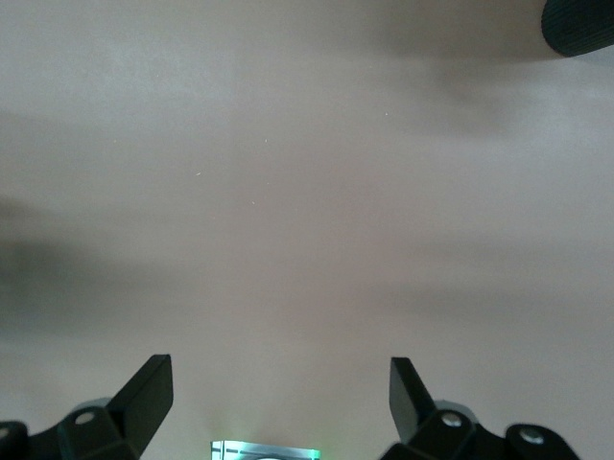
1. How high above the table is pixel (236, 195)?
approx. 0.0 inches
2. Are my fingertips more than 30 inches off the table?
no
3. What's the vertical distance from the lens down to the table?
approx. 21.5 inches
